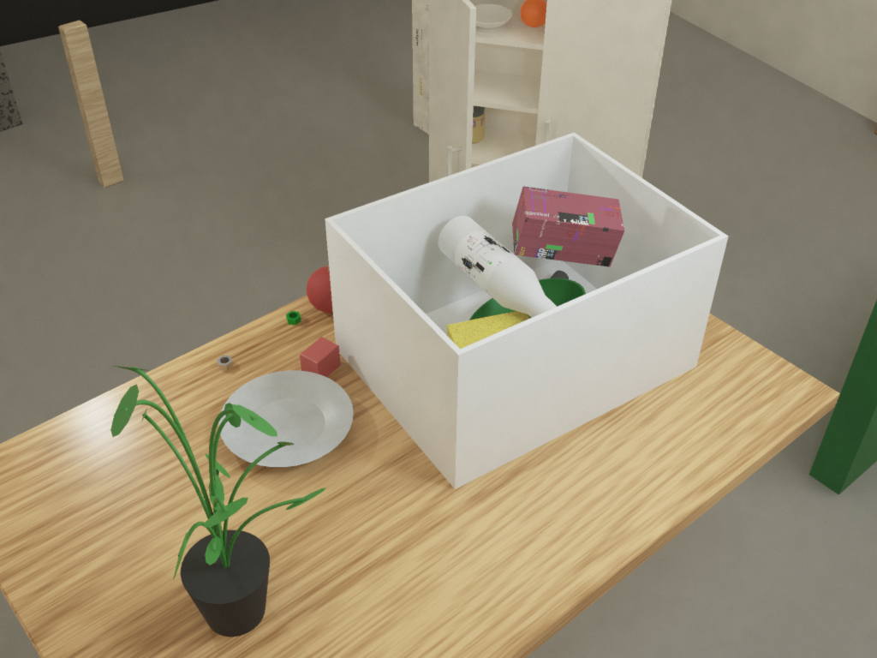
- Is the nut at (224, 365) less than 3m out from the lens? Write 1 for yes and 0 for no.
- 1
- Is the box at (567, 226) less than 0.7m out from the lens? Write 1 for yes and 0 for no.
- 0
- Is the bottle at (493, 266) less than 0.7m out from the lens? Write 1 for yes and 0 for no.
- 0
